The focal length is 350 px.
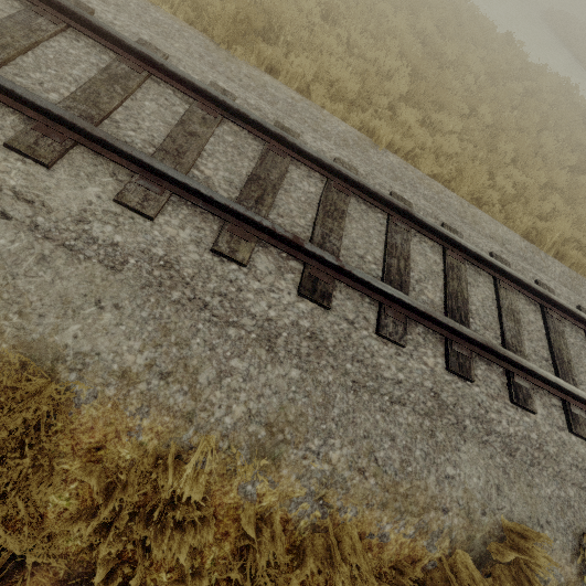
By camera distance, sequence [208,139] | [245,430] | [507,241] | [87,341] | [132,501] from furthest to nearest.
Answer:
[507,241] → [208,139] → [245,430] → [87,341] → [132,501]

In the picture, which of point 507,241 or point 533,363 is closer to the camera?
point 533,363

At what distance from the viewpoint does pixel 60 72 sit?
3.55 metres

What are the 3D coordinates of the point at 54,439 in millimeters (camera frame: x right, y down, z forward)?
(-1641, 1004, 2365)

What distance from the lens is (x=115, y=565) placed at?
2650 millimetres

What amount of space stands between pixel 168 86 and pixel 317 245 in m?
2.72

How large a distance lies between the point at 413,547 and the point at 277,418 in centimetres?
184

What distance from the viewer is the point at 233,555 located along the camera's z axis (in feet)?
9.81

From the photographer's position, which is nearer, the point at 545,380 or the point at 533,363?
the point at 545,380

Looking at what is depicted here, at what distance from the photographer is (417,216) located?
16.4 ft

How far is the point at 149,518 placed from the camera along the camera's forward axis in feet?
9.01

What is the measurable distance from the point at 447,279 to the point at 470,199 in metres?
3.44

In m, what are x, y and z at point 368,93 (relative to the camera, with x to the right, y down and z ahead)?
(1.55, -4.19, 7.36)

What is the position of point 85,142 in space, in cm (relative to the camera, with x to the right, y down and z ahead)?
(-199, -144, 322)

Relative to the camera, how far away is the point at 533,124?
1074 centimetres

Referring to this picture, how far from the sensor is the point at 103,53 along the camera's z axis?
396 cm

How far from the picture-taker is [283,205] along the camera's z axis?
4.19 meters

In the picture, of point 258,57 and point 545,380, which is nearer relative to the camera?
point 545,380

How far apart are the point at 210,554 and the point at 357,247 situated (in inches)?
136

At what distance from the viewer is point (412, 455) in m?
3.66

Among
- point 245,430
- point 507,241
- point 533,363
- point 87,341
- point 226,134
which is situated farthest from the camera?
point 507,241

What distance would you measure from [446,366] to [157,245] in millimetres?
3432

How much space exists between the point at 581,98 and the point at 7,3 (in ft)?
68.7
